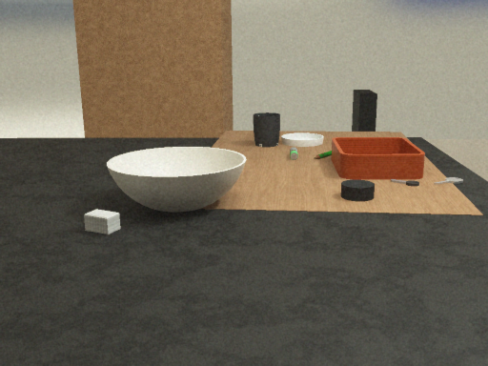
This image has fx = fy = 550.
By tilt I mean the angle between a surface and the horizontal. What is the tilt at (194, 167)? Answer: 56°.
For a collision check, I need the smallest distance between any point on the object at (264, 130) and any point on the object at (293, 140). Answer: 0.009 m.
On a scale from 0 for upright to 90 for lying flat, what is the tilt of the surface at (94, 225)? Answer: 0°.
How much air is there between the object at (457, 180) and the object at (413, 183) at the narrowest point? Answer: 0.022 m.
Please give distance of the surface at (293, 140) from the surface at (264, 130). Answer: 0.063 m.
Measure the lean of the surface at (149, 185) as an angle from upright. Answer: 22°.
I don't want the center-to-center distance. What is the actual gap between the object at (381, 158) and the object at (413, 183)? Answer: 0.011 m.
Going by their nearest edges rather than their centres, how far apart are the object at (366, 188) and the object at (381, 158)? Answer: 0.074 m.
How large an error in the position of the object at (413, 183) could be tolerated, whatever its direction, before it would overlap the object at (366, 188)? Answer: 0.078 m.
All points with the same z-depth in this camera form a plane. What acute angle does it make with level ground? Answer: 75°.
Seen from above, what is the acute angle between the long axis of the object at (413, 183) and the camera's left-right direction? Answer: 36°.
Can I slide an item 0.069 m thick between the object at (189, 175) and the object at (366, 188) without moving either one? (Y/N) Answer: Y.
